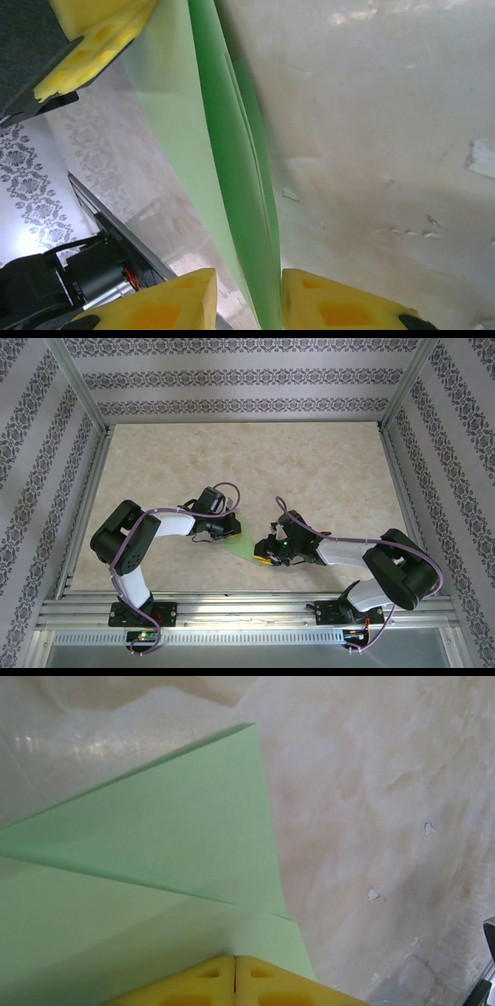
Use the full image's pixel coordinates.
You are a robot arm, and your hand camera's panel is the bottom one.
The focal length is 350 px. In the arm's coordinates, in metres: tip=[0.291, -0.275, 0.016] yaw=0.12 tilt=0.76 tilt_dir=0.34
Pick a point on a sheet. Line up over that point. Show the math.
Sheet: at (134, 861)
Spot straight below the gripper: (231, 969)
Gap right in the picture ≈ -0.026 m
Gap up in the picture ≈ 0.037 m
Picture right, in the arm's axes = (cos(yaw), sin(yaw)) = (cos(0.12), sin(0.12)) = (0.993, 0.120)
Picture up, in the arm's axes = (-sin(yaw), cos(yaw)) = (-0.120, 0.993)
Move = gap right × picture right + gap up × picture up = -0.026 × (0.993, 0.120) + 0.037 × (-0.120, 0.993) = (-0.030, 0.034) m
Goal = tip + move = (0.291, -0.275) + (-0.030, 0.034) = (0.261, -0.241) m
Length of the move = √((-0.030)² + 0.034²) = 0.045 m
Lined up to begin with (within 0.02 m)? 0.045 ≥ 0.02, so no
